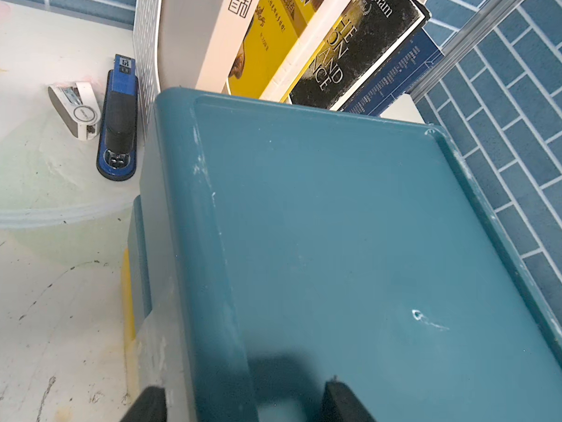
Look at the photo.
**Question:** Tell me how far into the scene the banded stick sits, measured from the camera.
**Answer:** Not found

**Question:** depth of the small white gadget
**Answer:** 0.342 m

